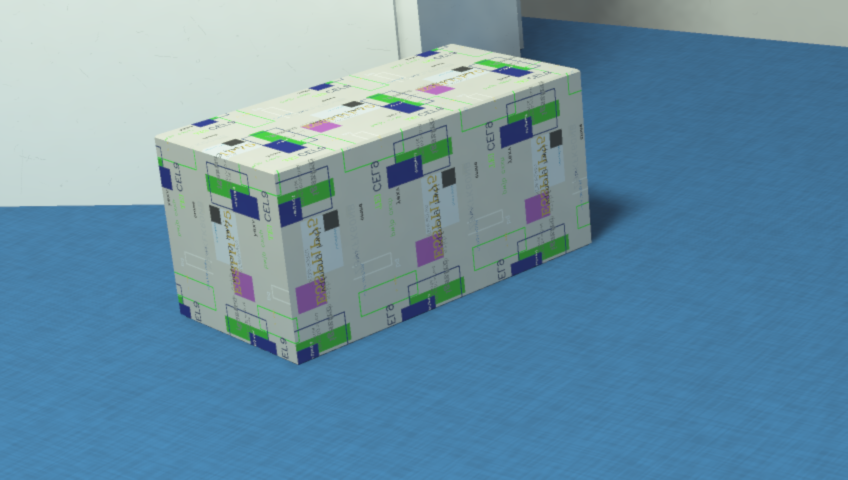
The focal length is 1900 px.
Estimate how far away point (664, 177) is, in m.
0.75
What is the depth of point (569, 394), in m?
0.57
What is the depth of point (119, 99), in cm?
76.6
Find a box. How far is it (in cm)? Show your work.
Location: (374, 197)
Endpoints: (173, 266), (584, 139)
Span in pixels = √((584 - 173)² + (266 - 139)²) = 430 px
Real span ≈ 15.1 cm
Distance = focal length · real span / span in pixels = 1900 · 15.1 / 430 = 66.7 cm
